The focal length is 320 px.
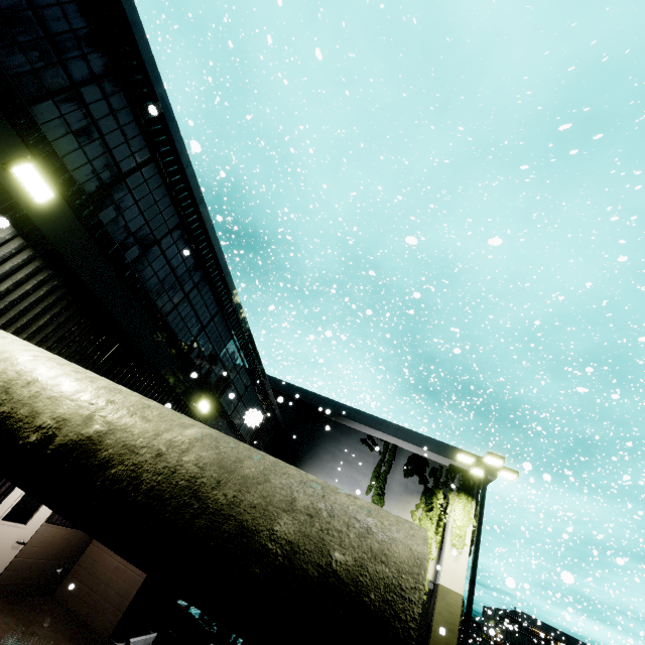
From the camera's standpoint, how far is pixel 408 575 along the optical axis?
1864 millimetres

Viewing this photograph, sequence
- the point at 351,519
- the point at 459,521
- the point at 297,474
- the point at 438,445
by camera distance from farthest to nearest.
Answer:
the point at 438,445
the point at 459,521
the point at 297,474
the point at 351,519

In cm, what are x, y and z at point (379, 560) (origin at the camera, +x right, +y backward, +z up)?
(34, -191, -141)

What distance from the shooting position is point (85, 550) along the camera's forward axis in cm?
909

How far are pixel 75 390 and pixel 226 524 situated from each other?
1.84 meters

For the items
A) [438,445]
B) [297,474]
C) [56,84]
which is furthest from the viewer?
[438,445]

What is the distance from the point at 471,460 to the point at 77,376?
15780 mm

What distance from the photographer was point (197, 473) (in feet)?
7.43

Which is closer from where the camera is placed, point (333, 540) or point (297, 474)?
point (333, 540)

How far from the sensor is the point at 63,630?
7.31 metres

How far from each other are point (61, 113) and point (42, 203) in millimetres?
1212

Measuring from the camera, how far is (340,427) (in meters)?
18.3

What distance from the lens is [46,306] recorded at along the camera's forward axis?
4.50 metres

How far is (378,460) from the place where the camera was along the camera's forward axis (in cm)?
1714

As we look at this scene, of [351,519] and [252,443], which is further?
[252,443]

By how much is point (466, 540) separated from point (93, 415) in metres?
16.9

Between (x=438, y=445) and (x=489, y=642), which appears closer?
(x=438, y=445)

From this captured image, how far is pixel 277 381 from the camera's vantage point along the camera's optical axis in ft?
63.2

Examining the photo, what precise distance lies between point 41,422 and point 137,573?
905 cm

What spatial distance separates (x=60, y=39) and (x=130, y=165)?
156 cm

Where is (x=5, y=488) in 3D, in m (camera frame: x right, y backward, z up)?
(-6.51, -6.63, -3.41)

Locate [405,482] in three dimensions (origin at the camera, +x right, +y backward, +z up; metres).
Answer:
(4.23, -16.41, -8.13)

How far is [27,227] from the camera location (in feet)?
13.3
